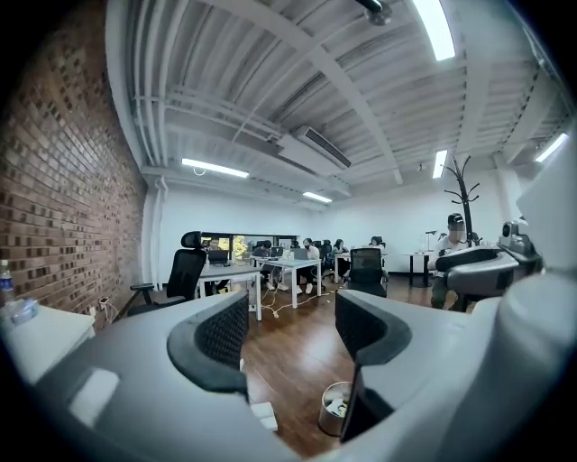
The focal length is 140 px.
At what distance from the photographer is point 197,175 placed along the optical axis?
2485mm

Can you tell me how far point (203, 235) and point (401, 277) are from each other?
210.98 inches

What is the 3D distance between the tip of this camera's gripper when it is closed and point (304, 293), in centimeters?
291.2

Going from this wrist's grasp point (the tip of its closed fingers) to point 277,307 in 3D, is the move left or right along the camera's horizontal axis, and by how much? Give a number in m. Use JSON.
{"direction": "left", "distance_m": 0.232}

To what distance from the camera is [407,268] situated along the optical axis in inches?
118.31

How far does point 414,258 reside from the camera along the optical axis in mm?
2947

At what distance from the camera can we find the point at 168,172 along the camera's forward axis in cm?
205.0

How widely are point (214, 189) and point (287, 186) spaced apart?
7.313 feet

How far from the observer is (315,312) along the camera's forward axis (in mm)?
1855

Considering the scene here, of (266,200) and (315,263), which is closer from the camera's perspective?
(315,263)

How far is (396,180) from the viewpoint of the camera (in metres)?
3.294

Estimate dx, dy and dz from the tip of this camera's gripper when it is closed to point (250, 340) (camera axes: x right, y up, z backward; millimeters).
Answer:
(-453, -1208, -1093)

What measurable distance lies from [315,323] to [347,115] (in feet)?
9.862

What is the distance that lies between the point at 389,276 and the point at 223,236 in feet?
15.760

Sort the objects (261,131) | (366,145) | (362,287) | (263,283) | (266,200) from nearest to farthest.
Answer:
(362,287), (261,131), (366,145), (263,283), (266,200)

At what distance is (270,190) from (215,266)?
2.556 m

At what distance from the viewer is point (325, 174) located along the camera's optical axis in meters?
2.949

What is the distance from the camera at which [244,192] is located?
3298mm

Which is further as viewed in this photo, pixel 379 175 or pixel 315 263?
pixel 379 175

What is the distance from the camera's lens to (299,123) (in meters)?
1.844

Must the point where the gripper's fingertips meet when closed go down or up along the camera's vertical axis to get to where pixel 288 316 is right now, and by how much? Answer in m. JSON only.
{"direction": "down", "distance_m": 1.269}

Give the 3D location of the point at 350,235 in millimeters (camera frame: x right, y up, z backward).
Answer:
(2017, -307, -4392)

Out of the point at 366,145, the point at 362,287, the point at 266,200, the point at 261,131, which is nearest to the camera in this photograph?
the point at 362,287

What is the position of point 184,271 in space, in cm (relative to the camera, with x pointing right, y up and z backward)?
(-100.1, -42.6, -105.7)

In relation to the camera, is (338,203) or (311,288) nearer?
(311,288)

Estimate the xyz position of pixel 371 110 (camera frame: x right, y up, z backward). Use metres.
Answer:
(1.179, 1.682, -1.444)

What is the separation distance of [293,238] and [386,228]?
321.1cm
